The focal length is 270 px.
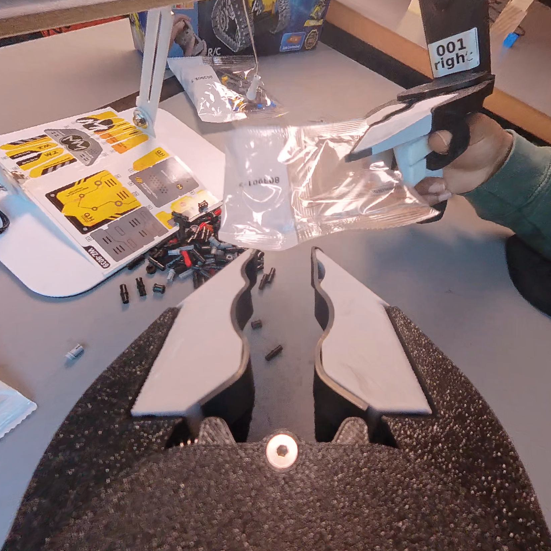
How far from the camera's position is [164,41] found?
0.738ft

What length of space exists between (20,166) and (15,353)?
0.566ft

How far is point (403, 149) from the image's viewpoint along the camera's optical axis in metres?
0.206

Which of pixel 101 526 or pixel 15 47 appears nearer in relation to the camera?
pixel 101 526

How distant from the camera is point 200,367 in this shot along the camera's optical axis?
0.242 ft

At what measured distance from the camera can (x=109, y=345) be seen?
0.669 feet

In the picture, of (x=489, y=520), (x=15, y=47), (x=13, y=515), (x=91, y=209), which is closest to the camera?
(x=489, y=520)

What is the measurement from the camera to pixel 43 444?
0.558 feet

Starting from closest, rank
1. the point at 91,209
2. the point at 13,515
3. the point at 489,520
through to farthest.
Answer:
the point at 489,520
the point at 13,515
the point at 91,209

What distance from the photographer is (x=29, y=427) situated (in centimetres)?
17.3

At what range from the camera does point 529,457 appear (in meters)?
0.214

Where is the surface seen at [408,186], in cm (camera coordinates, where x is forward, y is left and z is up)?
(18.7, -9.5, 6.3)

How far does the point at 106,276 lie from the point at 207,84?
11.13 inches

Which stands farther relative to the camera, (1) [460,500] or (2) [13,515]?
(2) [13,515]

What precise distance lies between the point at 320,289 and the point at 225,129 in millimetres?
326

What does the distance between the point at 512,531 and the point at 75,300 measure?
10.27 inches

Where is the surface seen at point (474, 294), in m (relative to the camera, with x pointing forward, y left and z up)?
(0.294, -0.229, -0.022)

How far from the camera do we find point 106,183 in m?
0.262

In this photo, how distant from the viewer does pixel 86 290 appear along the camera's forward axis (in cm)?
21.9

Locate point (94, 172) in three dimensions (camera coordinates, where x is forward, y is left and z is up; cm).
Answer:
(26.4, 16.8, 9.6)

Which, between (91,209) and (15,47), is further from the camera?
(15,47)

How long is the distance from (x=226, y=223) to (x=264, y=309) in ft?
0.323

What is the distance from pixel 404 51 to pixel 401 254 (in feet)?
1.431
